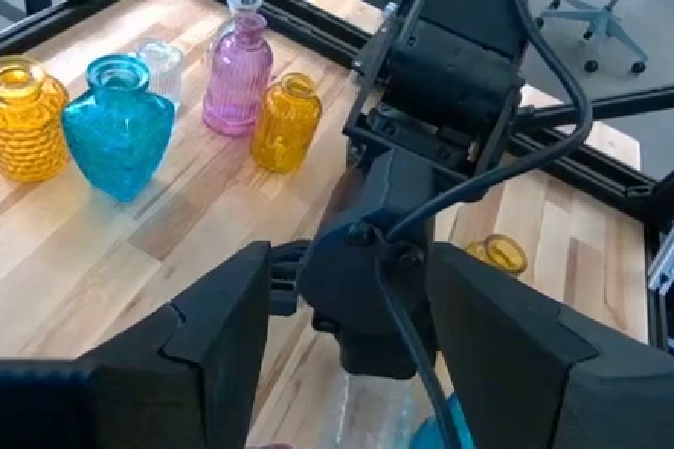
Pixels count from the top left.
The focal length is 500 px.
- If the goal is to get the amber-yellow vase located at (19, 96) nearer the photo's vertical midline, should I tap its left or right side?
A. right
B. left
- B
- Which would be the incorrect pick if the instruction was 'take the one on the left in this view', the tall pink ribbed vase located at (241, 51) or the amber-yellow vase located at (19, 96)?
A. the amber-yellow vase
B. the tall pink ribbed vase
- B
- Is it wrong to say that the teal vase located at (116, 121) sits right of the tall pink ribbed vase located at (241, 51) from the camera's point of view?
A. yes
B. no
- A
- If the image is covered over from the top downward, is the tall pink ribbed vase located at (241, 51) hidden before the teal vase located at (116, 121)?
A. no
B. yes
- B
